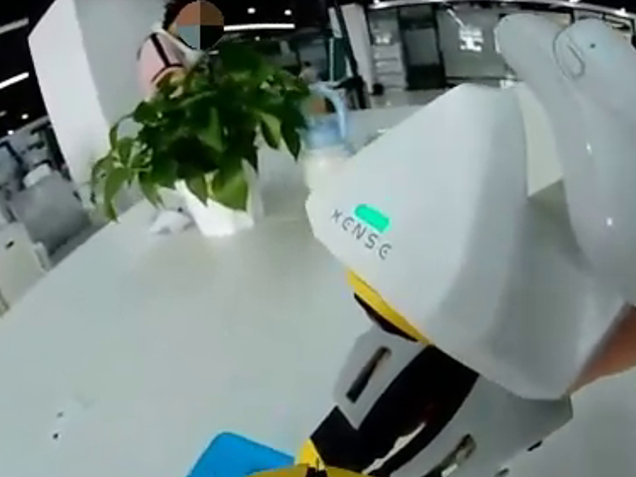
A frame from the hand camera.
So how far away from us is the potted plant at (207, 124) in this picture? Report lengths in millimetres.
approx. 469 mm

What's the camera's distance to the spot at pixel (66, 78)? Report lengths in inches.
approx. 92.1 in

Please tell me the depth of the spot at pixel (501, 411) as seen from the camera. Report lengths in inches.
approx. 3.7 in

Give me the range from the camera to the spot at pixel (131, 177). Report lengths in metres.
approx. 0.519 m

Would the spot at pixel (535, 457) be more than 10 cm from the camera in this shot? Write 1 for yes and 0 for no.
1

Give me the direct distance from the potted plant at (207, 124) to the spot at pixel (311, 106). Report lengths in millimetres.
approx. 218 mm

